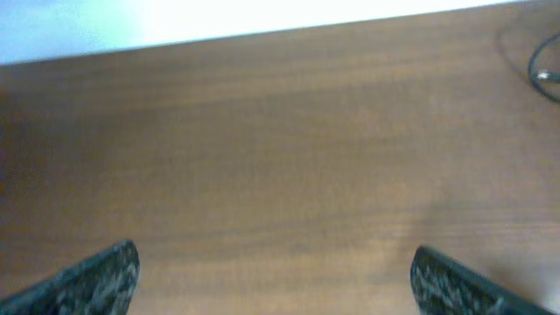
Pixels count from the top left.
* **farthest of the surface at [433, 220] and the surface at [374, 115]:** the surface at [374, 115]
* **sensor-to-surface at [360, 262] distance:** 40.5 centimetres
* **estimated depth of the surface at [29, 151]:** 52.1 centimetres
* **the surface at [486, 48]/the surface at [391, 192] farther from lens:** the surface at [486, 48]
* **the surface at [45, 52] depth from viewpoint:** 58.3 centimetres
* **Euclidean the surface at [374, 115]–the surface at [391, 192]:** 13.3 centimetres
